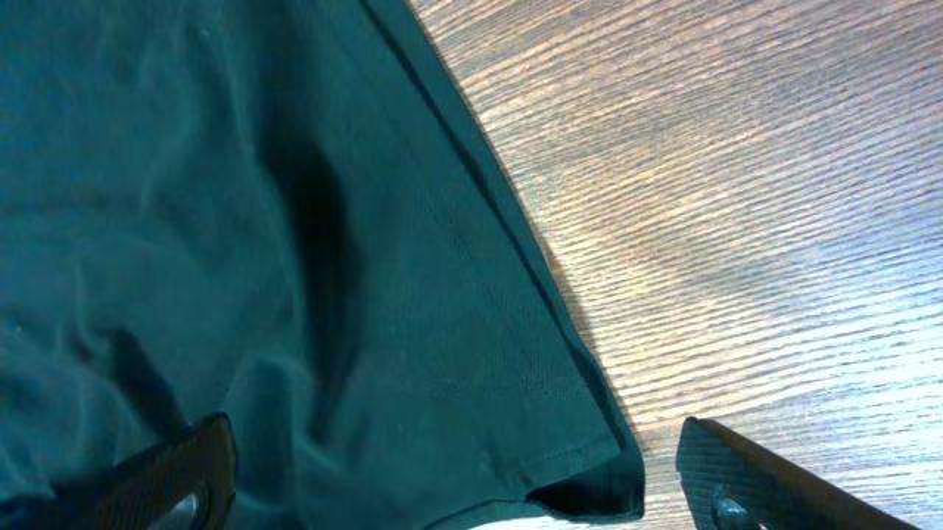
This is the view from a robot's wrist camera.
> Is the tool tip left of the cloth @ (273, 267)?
Nope.
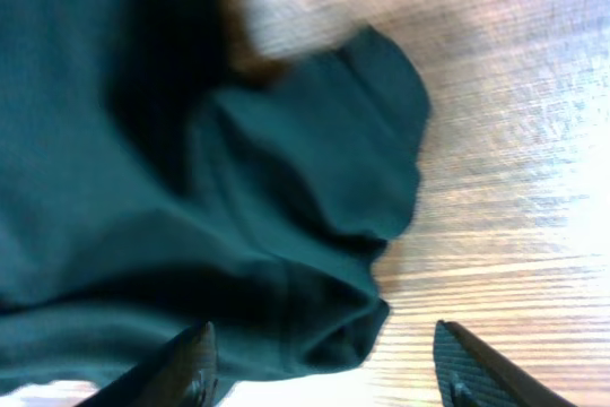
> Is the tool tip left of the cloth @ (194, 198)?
Nope.
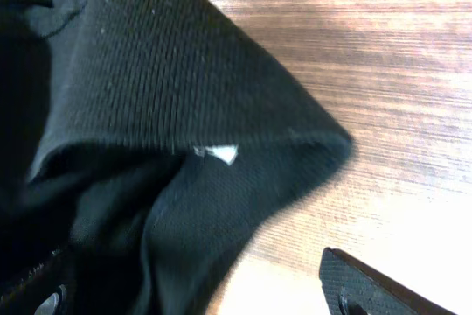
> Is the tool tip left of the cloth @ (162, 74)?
Nope.
